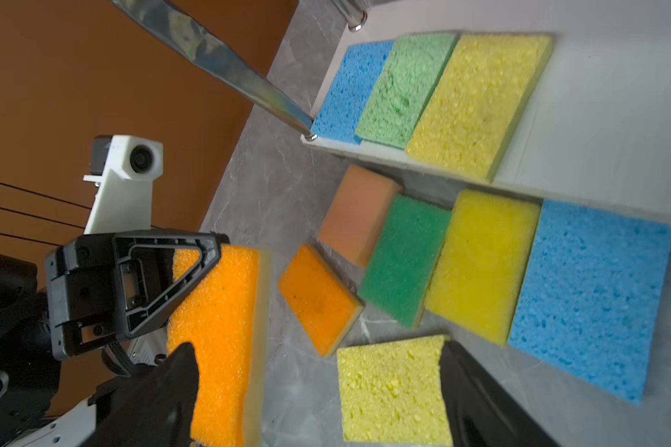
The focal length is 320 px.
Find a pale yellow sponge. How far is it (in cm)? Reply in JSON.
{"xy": [474, 111], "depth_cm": 26.9}
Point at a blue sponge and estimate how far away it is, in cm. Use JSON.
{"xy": [589, 300], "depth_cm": 23.0}
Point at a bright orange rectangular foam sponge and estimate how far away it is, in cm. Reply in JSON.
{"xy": [220, 318], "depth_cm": 19.3}
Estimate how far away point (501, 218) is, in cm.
28.3
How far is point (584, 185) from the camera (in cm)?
21.6
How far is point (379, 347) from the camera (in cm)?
31.7
